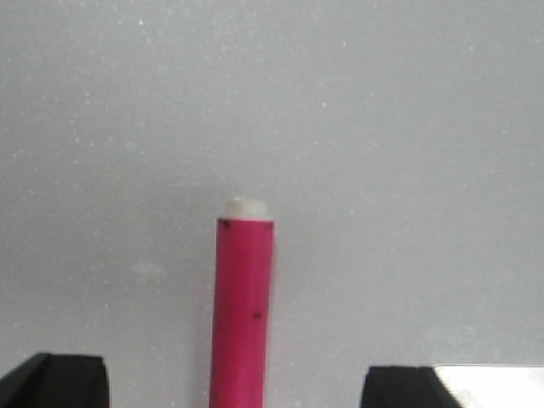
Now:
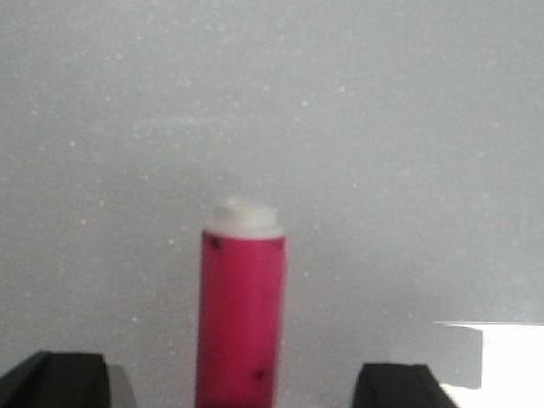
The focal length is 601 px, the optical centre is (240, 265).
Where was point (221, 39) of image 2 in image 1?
[230, 96]
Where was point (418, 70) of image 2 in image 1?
[360, 115]
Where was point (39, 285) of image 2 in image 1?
[104, 261]
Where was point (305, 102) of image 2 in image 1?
[286, 136]
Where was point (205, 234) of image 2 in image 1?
[219, 219]
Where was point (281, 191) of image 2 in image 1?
[271, 195]
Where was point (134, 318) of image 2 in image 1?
[169, 284]
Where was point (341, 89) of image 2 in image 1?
[310, 127]
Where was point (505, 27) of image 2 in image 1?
[416, 87]
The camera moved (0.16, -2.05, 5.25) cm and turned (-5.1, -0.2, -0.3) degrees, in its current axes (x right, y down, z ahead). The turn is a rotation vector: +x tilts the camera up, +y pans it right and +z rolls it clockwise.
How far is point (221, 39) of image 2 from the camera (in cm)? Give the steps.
Match in image 1: (230, 96)
Lens distortion: small
With the camera's turn undone = (230, 96) rotated by (5.1, 0.2, 0.3) degrees = (233, 37)
Disparity in x = 233 - 221 = 12 px
Pixels from centre = 233 - 240 = -7 px
Depth = (focal length * move right - pixels from centre * move ahead) / disparity = (601 * 0.16 - (-7) * 5.25) / 12 = (96.16 - (-36.75)) / 12 = 132.91 / 12 = 11.1 cm
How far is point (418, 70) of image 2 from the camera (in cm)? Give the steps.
Match in image 1: (360, 115)
Lens distortion: small
With the camera's turn undone = (360, 115) rotated by (5.1, 0.2, 0.3) degrees = (366, 57)
Disparity in x = 366 - 418 = -52 px
Pixels from centre = 366 - 240 = 126 px
Depth = (focal length * move right - pixels from centre * move ahead) / disparity = (601 * 0.16 - 126 * 5.25) / (-52) = (96.16 - 661.5) / (-52) = -565.34 / (-52) = 10.9 cm
